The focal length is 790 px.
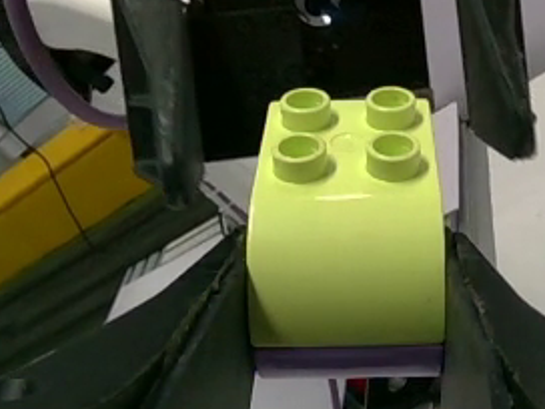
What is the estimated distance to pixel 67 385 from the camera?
0.265 feet

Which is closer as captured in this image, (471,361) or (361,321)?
(471,361)

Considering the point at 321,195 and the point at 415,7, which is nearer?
the point at 321,195

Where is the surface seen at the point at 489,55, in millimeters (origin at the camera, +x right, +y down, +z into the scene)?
(60, -41, 210)

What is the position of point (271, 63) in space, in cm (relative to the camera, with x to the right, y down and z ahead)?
(0.0, -4.9, 27.1)

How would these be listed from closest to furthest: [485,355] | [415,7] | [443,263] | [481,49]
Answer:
[485,355]
[443,263]
[481,49]
[415,7]

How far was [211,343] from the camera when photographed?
0.346 ft

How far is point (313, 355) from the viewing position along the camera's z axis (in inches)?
5.23

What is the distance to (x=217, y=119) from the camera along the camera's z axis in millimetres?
275

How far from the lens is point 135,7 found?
0.760 ft

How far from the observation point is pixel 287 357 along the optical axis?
13.4 cm

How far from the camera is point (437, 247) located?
0.126 m

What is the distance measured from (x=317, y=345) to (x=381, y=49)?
17.5cm

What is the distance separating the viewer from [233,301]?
0.121 meters

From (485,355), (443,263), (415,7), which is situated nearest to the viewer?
(485,355)

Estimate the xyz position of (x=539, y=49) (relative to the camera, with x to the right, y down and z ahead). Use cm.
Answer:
(30.1, -17.5, 84.7)

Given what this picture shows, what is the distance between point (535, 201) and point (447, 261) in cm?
60.7

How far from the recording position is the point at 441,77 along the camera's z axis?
896 millimetres

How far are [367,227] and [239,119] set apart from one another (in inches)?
6.00

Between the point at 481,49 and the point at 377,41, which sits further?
the point at 377,41

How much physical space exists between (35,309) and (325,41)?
3.340 metres

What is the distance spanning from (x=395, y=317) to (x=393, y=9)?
177 millimetres

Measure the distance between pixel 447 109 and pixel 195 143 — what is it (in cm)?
72.9
